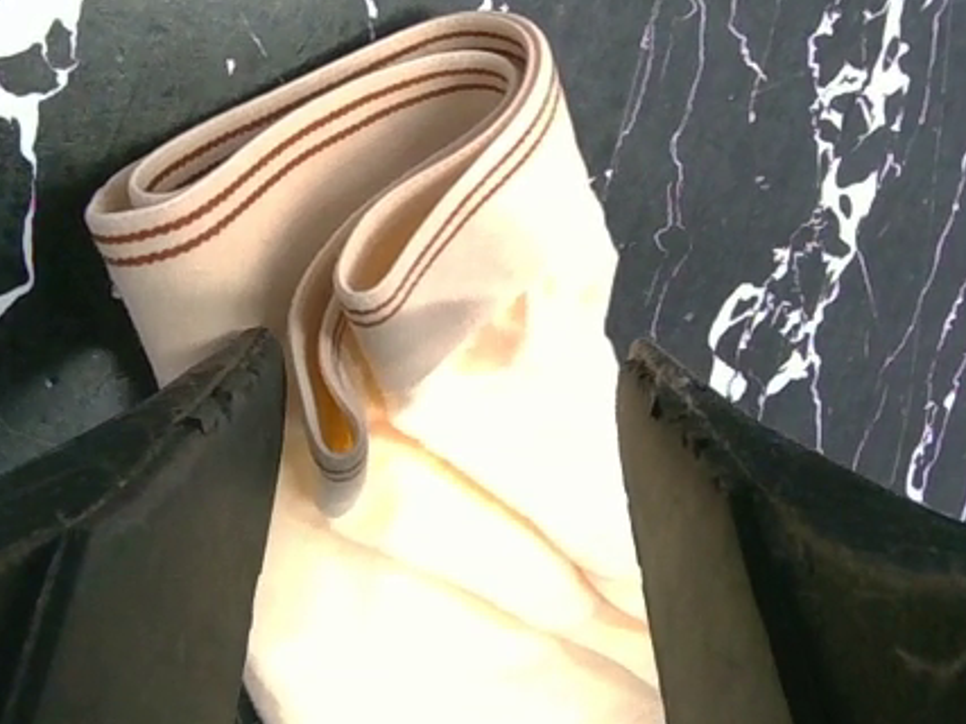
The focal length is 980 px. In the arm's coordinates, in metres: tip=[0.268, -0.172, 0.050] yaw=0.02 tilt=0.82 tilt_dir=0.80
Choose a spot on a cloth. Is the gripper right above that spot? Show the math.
Cloth: at (369, 218)
Going straight down, the gripper lands at: (430, 346)
Offset right in the image ≈ -0.009 m
Offset up in the image ≈ 0.022 m
Image right, in the arm's axes = (cos(yaw), sin(yaw)) = (cos(0.02), sin(0.02)) = (1.000, 0.020)
Image up, in the arm's axes = (-sin(yaw), cos(yaw)) = (-0.020, 1.000)
Move = offset right × image right + offset up × image up = -0.009 × (1.000, 0.020) + 0.022 × (-0.020, 1.000) = (-0.009, 0.022) m
New position = tip + move = (0.268, -0.172) + (-0.009, 0.022) = (0.259, -0.150) m
Length of the move = √((-0.009)² + 0.022²) = 0.024 m
Lined up (within 0.02 m)? 0.024 ≥ 0.02, so no
